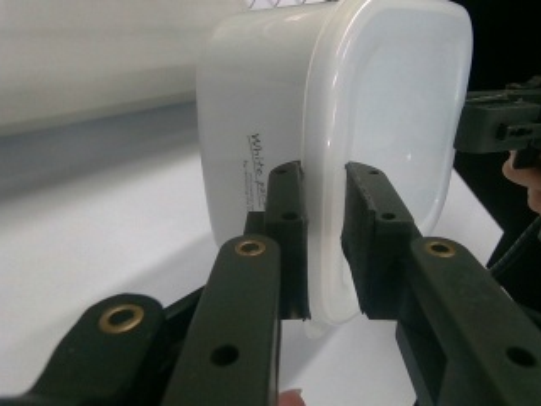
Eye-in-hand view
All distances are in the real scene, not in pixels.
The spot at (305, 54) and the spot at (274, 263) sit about 0.075 m from each other.
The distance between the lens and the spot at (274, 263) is 0.070 m.
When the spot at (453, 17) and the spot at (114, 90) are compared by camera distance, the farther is the spot at (114, 90).
